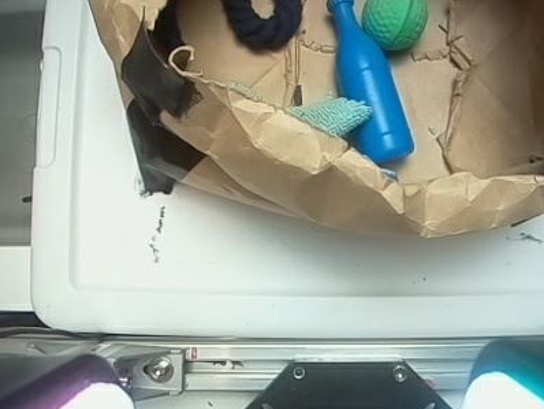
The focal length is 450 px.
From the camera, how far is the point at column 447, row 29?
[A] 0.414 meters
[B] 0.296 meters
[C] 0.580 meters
B
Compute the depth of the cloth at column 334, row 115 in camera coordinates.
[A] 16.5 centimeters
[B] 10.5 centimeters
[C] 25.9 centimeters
C
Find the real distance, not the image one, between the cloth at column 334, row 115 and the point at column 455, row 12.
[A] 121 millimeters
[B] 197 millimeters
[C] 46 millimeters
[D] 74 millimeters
A
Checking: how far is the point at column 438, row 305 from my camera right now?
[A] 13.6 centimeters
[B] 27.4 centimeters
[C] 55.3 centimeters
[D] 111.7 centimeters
B
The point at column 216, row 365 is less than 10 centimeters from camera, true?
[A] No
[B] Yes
A
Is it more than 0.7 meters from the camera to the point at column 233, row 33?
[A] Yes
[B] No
B
